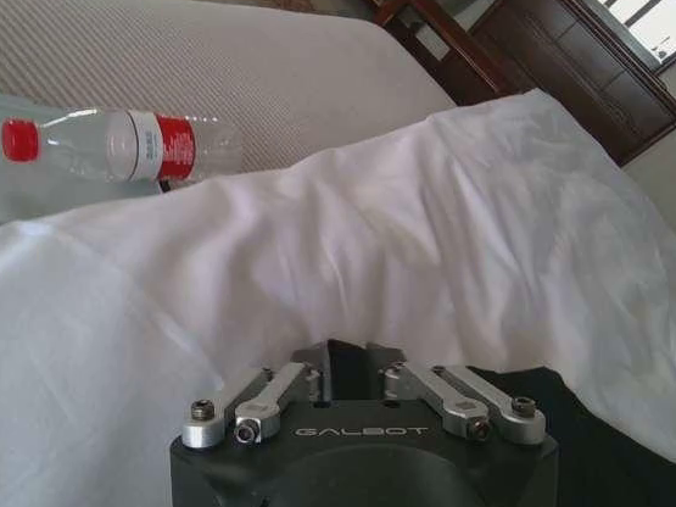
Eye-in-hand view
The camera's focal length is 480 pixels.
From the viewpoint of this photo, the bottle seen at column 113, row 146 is 400 mm away.
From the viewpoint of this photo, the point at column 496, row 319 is 375 mm away.
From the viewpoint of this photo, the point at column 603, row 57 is 2546 mm away.
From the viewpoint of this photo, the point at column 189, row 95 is 601 mm away.
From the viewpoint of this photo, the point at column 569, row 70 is 2623 mm away.
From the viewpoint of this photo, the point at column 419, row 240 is 356 mm away.
